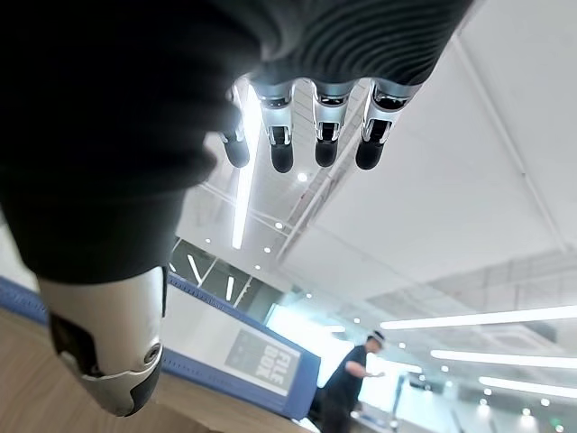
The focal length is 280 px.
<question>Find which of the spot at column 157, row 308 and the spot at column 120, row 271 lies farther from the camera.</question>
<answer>spot at column 157, row 308</answer>
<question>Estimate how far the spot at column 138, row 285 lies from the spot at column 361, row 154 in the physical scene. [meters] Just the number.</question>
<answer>0.164</answer>
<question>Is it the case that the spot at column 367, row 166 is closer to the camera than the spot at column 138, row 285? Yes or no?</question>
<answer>no</answer>
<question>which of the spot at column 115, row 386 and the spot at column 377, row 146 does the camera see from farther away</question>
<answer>spot at column 377, row 146</answer>
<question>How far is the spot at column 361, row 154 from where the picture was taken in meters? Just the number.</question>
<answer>0.190</answer>
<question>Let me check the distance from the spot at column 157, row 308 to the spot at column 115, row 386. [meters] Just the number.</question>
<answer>0.039</answer>
